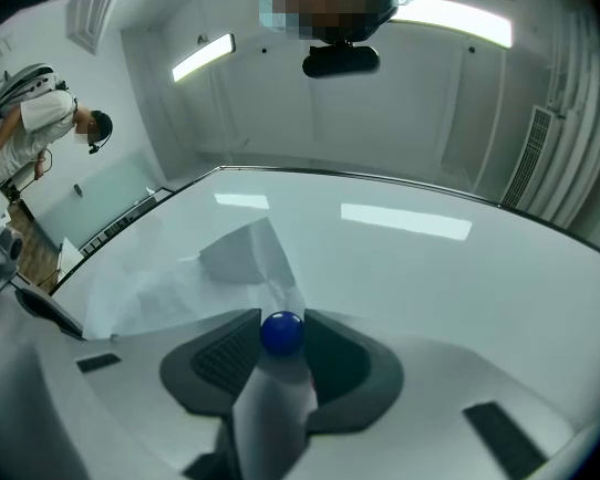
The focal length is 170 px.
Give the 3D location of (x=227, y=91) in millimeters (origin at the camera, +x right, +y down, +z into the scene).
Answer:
(-1040, -2224, 1810)

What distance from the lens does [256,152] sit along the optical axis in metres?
2.44

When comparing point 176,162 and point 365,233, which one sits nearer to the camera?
point 365,233

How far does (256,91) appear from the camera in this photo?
1.71 m

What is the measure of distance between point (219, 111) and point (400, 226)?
10.414 ft

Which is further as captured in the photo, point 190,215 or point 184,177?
point 184,177

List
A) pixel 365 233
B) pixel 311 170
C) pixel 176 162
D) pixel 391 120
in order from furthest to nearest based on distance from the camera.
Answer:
pixel 176 162 → pixel 391 120 → pixel 311 170 → pixel 365 233

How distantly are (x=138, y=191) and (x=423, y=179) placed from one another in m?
4.60

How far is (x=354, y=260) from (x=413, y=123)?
6.641 feet

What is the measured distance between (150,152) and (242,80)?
2197mm

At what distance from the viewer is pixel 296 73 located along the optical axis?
1.41m

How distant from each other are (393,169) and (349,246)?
211.3cm

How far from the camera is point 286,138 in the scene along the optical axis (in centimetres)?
209.0

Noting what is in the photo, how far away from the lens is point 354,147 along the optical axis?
5.949ft

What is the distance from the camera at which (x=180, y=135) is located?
8.195 ft

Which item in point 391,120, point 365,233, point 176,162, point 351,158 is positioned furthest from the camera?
point 176,162

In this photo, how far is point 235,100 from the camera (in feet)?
6.19

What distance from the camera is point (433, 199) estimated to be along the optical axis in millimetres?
202

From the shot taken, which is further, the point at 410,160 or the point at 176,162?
the point at 176,162

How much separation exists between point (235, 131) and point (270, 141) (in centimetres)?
70.5

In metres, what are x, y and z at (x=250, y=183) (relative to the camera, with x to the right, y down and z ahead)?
(-0.095, -0.111, 0.304)

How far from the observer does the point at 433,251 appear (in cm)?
14.1

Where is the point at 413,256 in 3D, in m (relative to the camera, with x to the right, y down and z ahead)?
(0.105, 0.016, 0.142)
